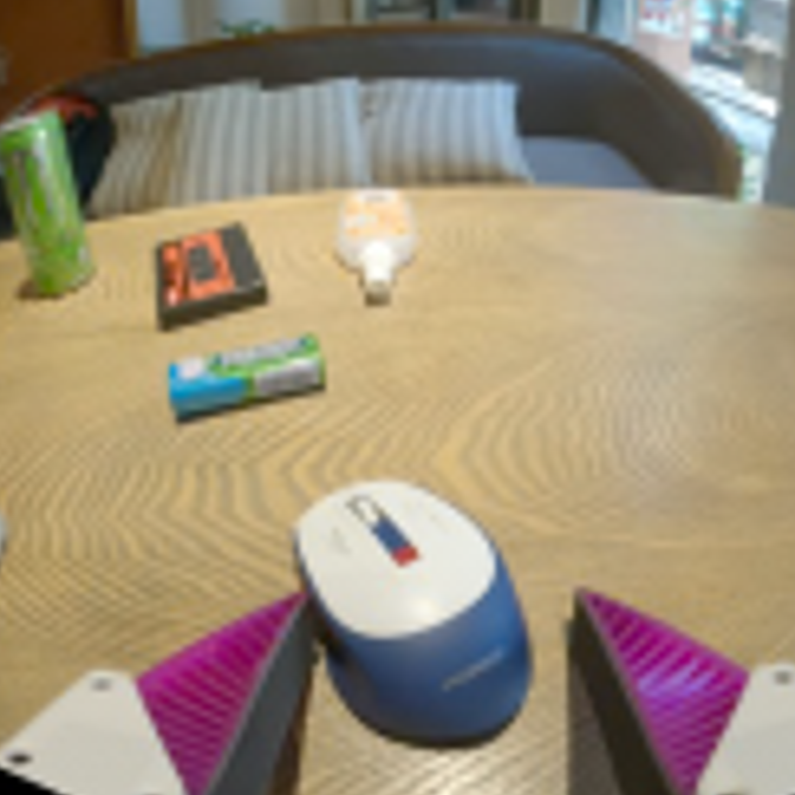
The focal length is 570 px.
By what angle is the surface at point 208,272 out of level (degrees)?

1°

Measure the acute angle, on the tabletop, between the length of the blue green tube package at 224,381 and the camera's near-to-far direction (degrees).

76°

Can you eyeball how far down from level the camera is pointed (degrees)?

41°

